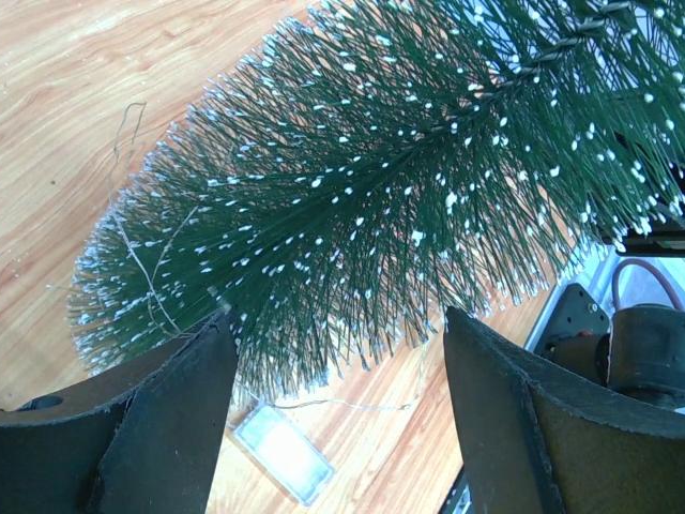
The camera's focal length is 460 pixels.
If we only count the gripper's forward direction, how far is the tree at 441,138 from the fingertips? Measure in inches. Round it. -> 2
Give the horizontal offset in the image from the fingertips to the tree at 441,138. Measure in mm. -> right 34
